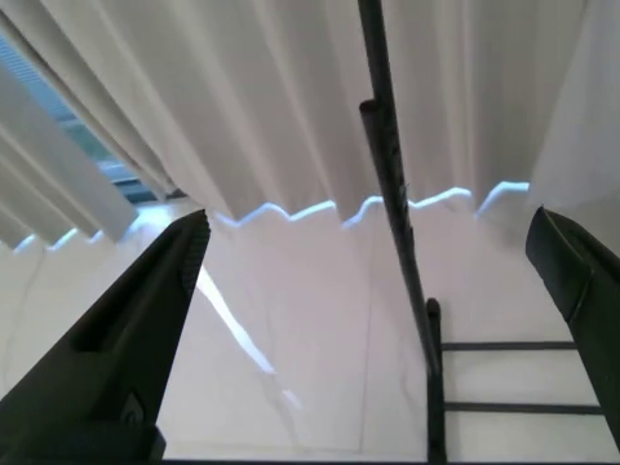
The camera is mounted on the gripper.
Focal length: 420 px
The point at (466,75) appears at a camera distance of 100 cm.
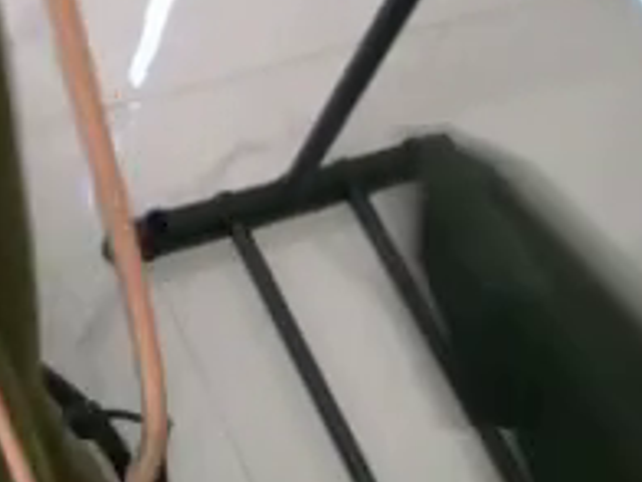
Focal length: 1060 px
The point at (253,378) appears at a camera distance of 106 cm.
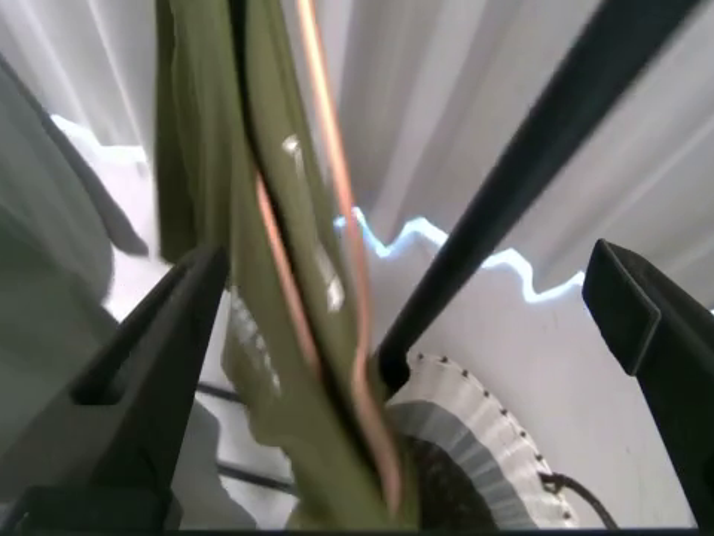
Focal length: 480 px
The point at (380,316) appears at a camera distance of 121 cm.
